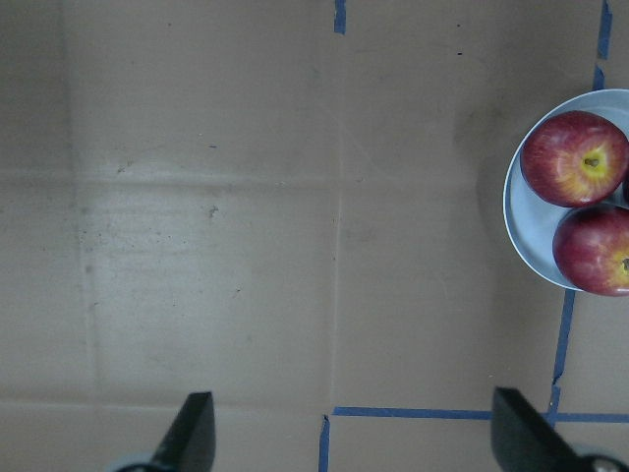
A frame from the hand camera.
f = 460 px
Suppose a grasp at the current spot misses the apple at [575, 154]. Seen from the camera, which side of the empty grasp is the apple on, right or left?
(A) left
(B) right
(B) right
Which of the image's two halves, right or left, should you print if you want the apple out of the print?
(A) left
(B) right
(A) left
